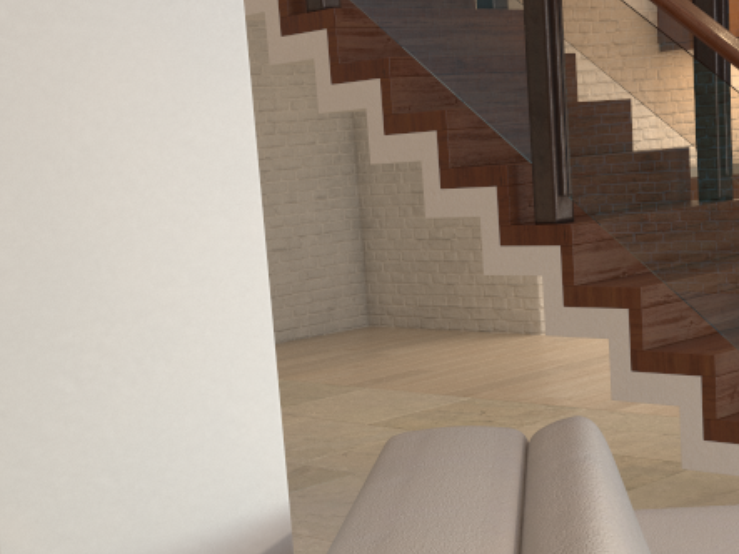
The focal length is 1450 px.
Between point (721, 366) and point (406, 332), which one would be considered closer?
point (721, 366)

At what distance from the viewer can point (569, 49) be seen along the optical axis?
4495mm

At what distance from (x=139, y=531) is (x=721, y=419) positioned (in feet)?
8.88

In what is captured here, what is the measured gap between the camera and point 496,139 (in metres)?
5.00

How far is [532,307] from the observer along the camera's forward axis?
8958 mm

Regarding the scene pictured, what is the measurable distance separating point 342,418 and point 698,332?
2.43m

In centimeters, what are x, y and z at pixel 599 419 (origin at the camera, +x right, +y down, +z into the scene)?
(97, 60, 612)

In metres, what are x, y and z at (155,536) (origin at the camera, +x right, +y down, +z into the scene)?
(-0.27, 0.33, 1.83)

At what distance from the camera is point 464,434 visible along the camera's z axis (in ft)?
7.42

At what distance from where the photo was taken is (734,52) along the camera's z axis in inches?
159

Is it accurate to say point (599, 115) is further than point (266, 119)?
No

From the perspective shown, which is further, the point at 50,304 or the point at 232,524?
the point at 232,524

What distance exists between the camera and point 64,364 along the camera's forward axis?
174 centimetres

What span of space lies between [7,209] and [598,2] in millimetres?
3010

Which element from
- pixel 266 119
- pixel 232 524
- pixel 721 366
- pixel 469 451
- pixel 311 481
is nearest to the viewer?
pixel 232 524

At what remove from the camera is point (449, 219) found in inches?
370

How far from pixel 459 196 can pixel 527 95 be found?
1.41ft

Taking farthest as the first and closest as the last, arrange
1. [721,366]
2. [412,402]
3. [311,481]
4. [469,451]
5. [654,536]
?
[412,402]
[311,481]
[721,366]
[654,536]
[469,451]

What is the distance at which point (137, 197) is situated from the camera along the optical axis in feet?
5.94

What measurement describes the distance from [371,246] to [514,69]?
534cm

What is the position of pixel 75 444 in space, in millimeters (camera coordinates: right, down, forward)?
(-355, 203, 1750)

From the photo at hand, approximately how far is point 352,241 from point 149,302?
8141 mm

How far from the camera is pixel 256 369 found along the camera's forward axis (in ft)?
6.36
